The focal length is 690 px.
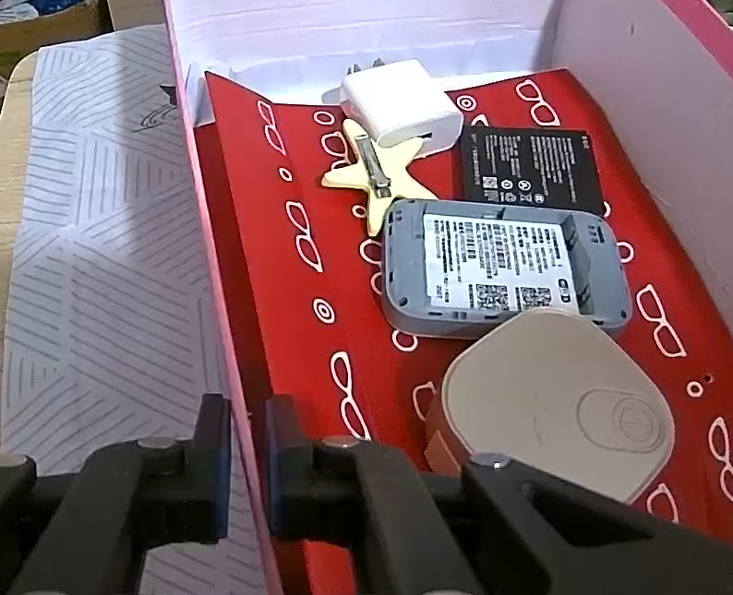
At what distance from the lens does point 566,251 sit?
0.268 metres

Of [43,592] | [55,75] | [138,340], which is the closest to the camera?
[43,592]

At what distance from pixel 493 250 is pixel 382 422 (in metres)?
0.084

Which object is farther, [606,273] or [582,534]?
[606,273]

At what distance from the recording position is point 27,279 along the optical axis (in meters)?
0.262

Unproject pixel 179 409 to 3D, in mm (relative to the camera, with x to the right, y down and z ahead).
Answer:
(-65, 40, 239)

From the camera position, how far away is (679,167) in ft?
0.901

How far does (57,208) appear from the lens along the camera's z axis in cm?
28.1

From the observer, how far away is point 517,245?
26.9 cm

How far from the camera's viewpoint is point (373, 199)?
0.273 metres

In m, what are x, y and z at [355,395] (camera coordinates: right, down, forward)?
(-0.003, 0.032, 0.226)

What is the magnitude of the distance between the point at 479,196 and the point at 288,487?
20.5 cm

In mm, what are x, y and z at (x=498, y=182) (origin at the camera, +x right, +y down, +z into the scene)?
(56, -48, 288)

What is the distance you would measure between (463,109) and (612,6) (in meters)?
0.088

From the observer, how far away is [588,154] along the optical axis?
11.71 inches

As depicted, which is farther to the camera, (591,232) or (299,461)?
(591,232)

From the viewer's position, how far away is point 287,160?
279 millimetres

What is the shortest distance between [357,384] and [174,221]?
0.112 meters

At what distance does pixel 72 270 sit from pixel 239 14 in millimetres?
133

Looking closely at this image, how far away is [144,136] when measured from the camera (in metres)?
0.309

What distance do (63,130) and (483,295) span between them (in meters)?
0.212

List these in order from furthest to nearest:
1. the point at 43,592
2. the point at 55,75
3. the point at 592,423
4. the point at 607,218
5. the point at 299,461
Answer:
the point at 55,75 > the point at 607,218 > the point at 592,423 > the point at 299,461 > the point at 43,592

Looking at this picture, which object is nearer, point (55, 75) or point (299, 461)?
point (299, 461)
